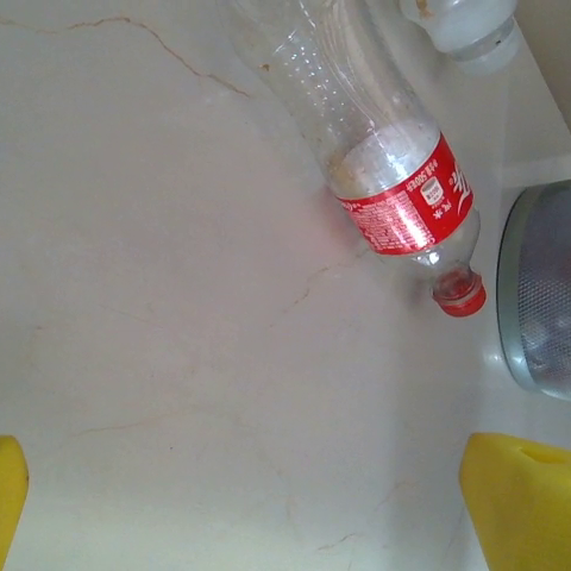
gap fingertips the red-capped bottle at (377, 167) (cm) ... 17
